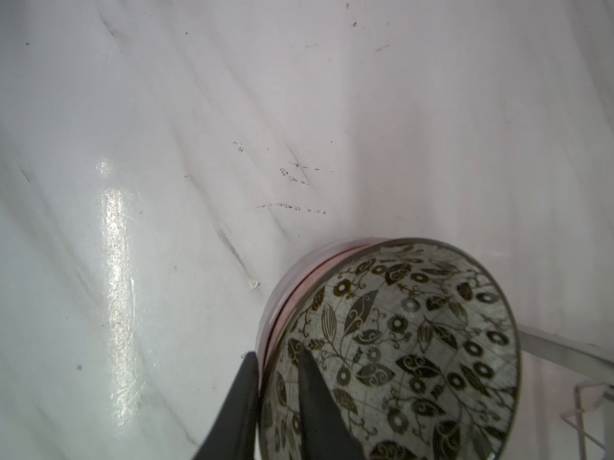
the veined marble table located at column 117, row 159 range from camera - 0.15 meters
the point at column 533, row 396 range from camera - 0.24 meters
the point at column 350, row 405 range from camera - 0.13 meters
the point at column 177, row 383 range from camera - 0.16 meters
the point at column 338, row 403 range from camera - 0.13 meters
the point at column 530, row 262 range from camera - 0.24 meters
